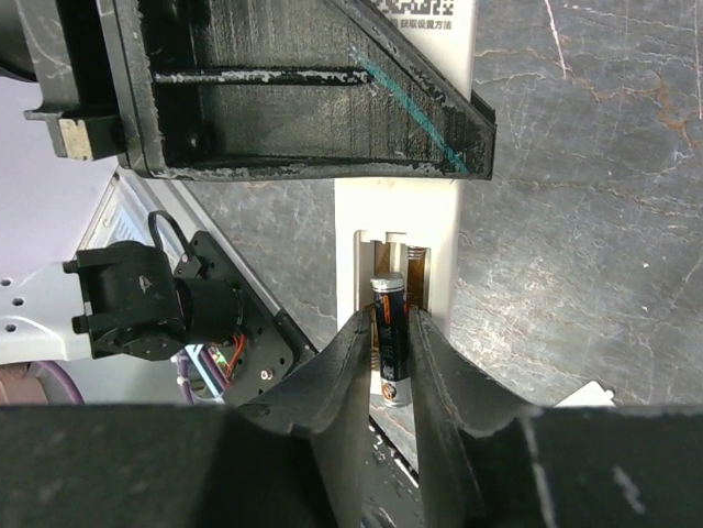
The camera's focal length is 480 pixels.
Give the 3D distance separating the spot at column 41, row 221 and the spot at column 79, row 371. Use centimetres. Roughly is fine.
21 centimetres

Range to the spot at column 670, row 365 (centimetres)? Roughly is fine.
26 centimetres

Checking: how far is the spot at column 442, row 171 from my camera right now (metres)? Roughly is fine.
0.12 metres

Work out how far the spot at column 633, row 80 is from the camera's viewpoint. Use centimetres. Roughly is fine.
29 centimetres

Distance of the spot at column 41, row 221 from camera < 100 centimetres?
yes

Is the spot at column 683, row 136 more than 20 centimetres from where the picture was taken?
yes

